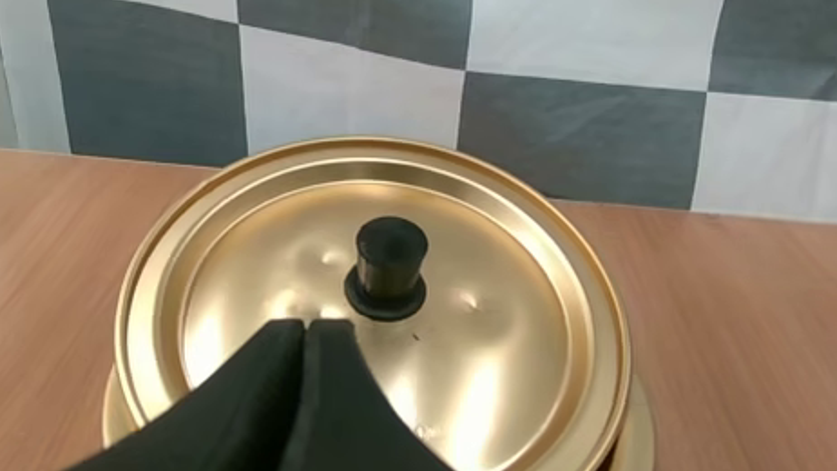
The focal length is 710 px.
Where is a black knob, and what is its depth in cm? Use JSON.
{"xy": [383, 287], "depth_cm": 22.1}
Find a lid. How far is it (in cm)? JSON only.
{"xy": [479, 301], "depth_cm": 23.8}
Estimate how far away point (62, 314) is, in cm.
33.7
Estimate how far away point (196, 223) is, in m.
0.248
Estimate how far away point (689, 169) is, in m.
0.456
